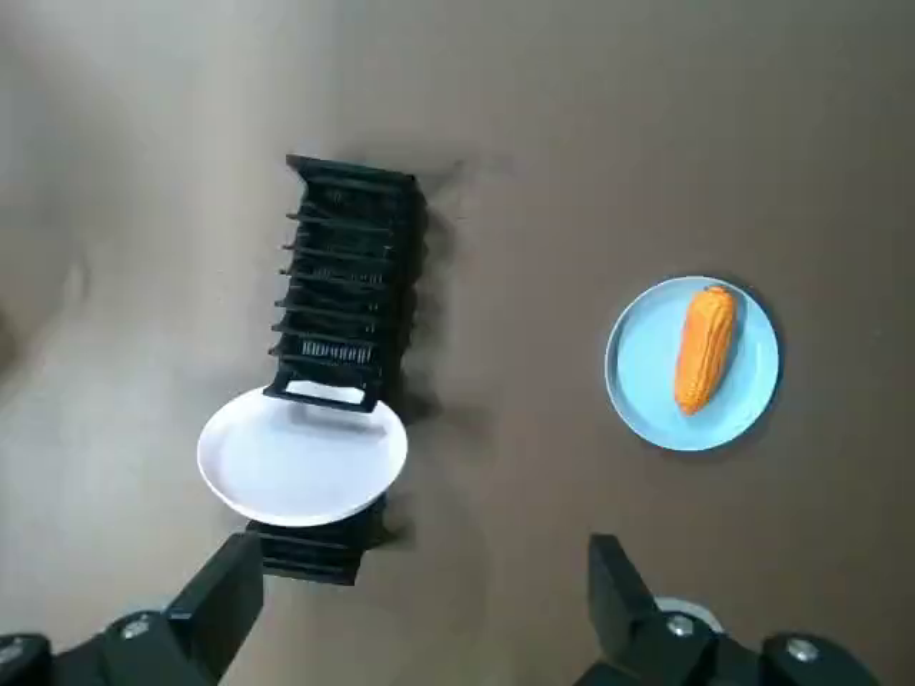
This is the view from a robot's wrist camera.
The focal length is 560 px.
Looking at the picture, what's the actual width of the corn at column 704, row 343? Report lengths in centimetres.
4.4

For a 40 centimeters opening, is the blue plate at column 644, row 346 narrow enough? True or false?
true

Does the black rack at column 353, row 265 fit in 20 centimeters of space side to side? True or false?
true

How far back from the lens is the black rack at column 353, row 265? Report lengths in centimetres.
55.4

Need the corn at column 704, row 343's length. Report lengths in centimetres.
13.2

